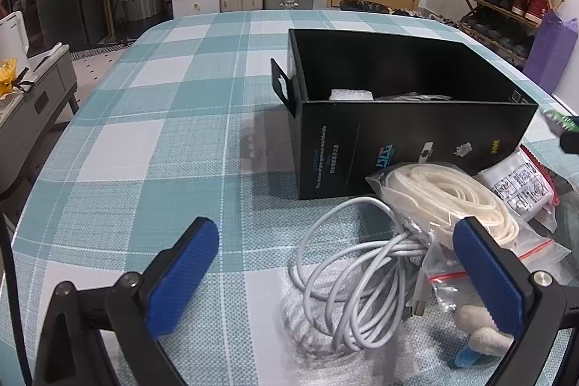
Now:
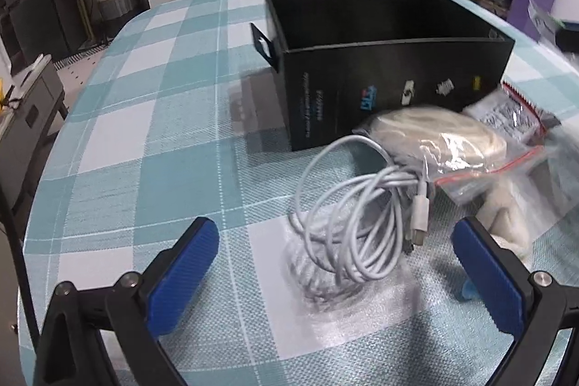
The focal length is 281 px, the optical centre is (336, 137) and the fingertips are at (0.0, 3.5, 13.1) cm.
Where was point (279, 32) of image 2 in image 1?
[300, 74]
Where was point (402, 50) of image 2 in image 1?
[423, 110]
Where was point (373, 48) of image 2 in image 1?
[395, 106]
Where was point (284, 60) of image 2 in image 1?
[302, 109]
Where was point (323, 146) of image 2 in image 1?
[332, 200]
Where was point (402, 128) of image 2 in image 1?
[415, 194]
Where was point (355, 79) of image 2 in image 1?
[374, 136]
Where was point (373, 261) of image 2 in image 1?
[370, 328]
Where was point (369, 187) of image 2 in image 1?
[379, 256]
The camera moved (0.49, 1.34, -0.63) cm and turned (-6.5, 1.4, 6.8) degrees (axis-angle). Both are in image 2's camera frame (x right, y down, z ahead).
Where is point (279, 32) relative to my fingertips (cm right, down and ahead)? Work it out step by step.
Match in image 1: (300, 74)
Lens distortion: too large to triangulate
Depth by eye ≈ 15.3 cm
Right of the camera ≈ -3.3 cm
Down from the camera ≈ -6.1 cm
Offset = (right, down, depth) - fingertips = (-3.3, -6.1, 15.3) - (0.0, 3.5, 13.1) = (-3.3, -9.6, 2.2) cm
If I closed now, would that point be between the fingertips? no
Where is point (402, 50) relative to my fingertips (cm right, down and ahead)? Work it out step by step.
Match in image 1: (423, 110)
Lens distortion: too large to triangulate
Depth by eye ≈ 15.4 cm
Right of the camera ≈ 3.8 cm
Down from the camera ≈ -5.1 cm
Offset = (right, down, depth) - fingertips = (3.8, -5.1, 15.4) - (0.0, 3.5, 13.1) = (3.8, -8.6, 2.3) cm
If I closed now, would that point be between the fingertips? no
